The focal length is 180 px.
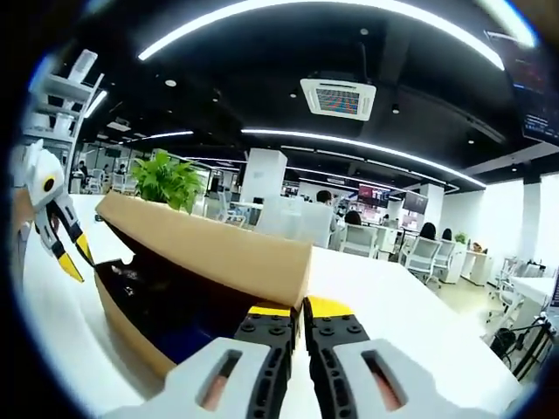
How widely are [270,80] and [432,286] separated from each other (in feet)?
15.033

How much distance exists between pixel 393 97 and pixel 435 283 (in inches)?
141.90

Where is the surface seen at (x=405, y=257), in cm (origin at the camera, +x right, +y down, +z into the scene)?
(170.0, 66.8, 237.1)

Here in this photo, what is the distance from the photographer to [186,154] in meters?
5.007

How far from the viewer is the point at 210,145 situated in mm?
4845

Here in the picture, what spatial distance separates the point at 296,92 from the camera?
2336 millimetres

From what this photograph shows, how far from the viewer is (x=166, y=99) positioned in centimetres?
254.3

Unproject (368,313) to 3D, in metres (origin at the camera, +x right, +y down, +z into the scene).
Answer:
(0.182, 0.247, 0.375)

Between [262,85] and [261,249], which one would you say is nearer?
[261,249]

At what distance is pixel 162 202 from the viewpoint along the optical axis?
0.603 m

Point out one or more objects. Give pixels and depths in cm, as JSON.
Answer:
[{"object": "slanted brown panel", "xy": [210, 249], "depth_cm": 10.8}]

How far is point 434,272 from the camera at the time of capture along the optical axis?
9.003 ft

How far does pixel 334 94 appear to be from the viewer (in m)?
2.033

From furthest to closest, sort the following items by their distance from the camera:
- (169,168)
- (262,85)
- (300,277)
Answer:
(262,85) → (169,168) → (300,277)

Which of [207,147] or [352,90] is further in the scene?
[207,147]

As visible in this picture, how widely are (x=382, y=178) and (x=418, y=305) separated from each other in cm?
515.3

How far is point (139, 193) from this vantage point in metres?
0.571

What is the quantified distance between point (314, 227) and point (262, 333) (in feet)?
3.473
